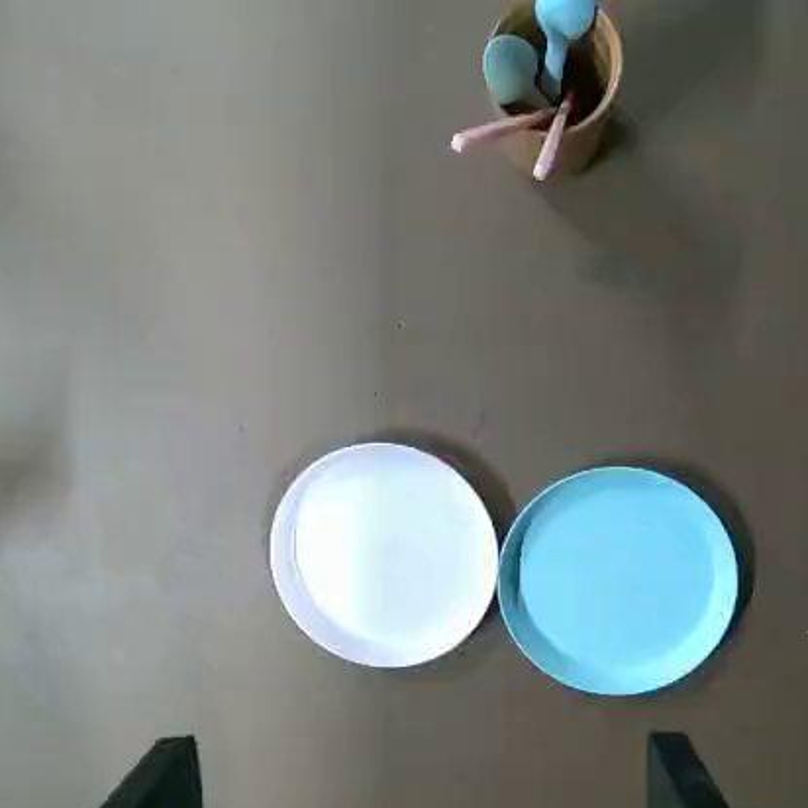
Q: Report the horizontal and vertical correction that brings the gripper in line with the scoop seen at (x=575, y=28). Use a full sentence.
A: To face the scoop seen at (x=575, y=28) head-on, the hand should translate 6.6 cm right and 27.3 cm up.
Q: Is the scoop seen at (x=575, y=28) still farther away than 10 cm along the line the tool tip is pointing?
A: yes
